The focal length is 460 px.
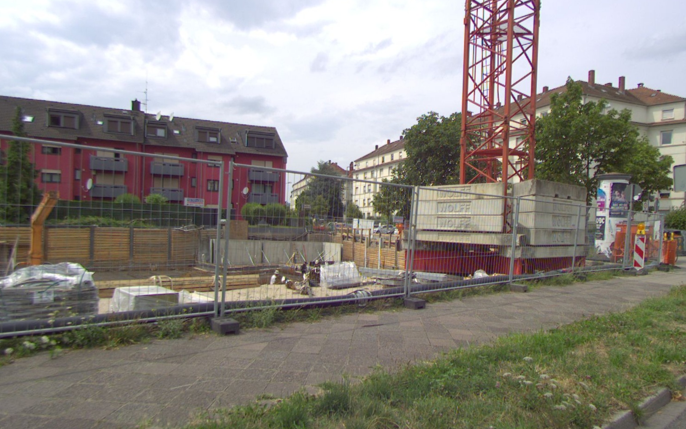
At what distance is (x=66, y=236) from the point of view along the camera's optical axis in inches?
1359

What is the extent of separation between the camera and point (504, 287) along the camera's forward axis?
9.91 m

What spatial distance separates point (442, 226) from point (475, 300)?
8657mm

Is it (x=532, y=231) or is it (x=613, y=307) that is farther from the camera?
(x=532, y=231)

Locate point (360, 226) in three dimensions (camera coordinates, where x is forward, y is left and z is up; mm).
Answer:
(50068, -1901, -1239)

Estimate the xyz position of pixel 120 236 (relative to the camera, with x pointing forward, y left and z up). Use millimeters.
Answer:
(36978, 17854, -1709)

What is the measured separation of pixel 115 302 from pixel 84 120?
170ft

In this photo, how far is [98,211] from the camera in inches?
1543

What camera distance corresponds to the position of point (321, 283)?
12827 mm

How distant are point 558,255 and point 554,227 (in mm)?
2872

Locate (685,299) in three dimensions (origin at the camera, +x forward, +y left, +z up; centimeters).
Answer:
(882, -659, -157)

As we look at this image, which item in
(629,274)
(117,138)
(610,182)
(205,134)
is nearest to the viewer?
(629,274)

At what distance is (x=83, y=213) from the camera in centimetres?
3880

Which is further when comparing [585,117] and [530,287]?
[585,117]

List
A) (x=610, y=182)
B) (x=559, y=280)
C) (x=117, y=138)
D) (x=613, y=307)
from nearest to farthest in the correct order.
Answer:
(x=613, y=307) < (x=559, y=280) < (x=610, y=182) < (x=117, y=138)

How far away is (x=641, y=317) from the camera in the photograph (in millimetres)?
6950

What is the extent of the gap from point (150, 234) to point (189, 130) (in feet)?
69.7

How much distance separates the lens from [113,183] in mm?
48637

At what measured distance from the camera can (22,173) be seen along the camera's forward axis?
3423 centimetres

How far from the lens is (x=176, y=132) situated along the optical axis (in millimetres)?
54919

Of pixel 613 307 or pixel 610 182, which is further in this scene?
pixel 610 182

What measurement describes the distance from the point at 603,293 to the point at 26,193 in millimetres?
37726

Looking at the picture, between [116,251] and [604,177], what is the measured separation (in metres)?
34.3
